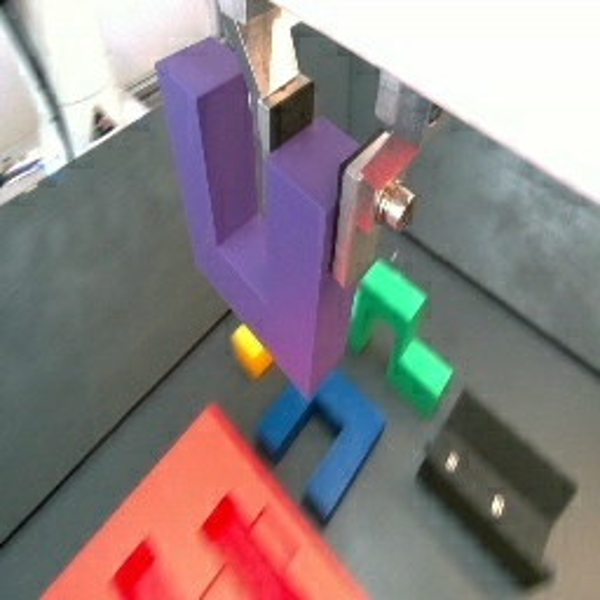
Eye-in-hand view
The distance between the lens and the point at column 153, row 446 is 0.41 m.
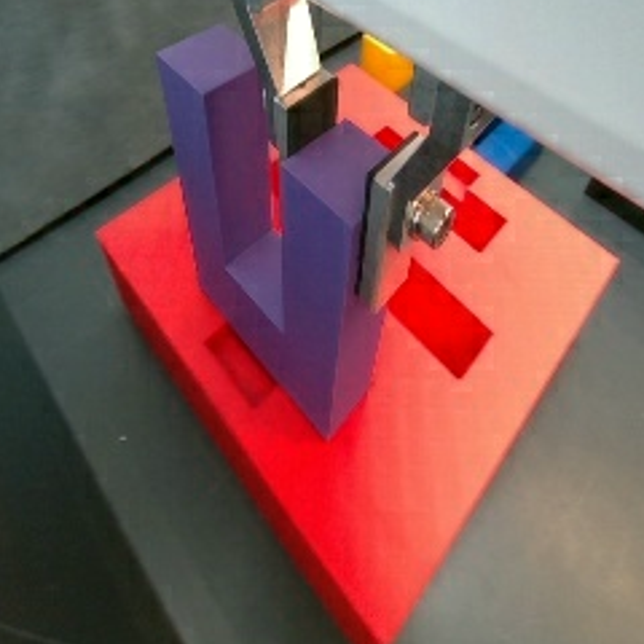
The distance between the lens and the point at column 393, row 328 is 0.23 m.
